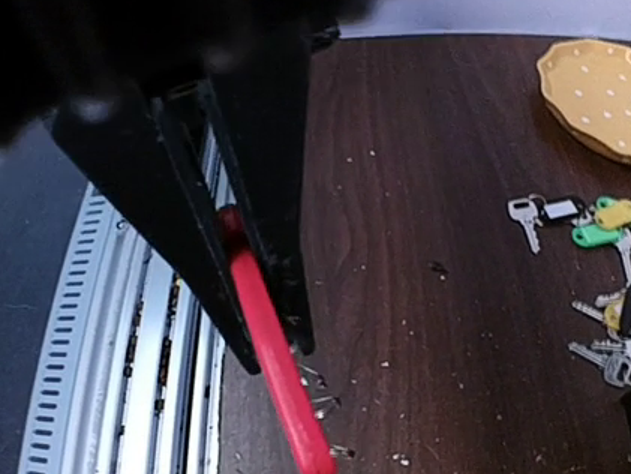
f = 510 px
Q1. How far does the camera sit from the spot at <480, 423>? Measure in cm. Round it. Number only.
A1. 31

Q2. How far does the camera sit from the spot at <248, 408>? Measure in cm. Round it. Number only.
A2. 33

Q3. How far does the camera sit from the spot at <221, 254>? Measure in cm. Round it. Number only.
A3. 10

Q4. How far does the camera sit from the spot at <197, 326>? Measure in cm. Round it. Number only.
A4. 38

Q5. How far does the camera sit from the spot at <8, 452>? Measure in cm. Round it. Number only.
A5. 32

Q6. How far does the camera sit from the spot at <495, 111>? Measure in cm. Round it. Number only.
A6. 48

